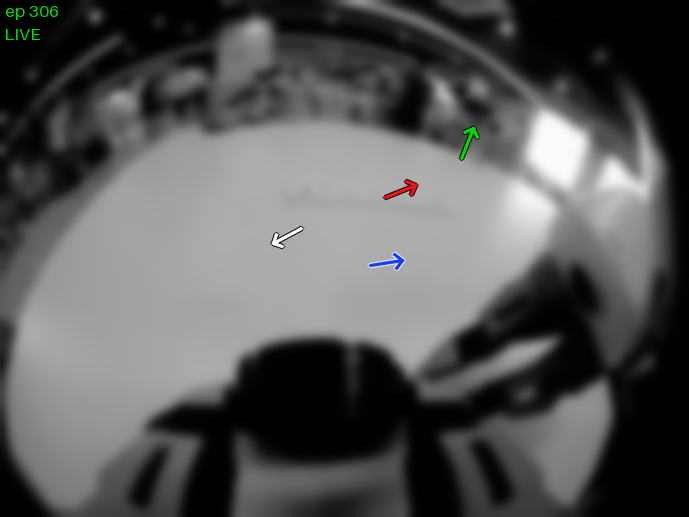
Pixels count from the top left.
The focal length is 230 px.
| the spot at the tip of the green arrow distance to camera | 185.8 cm. |
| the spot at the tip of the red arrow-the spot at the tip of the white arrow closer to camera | The spot at the tip of the white arrow. |
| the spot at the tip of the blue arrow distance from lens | 25.1 cm. |
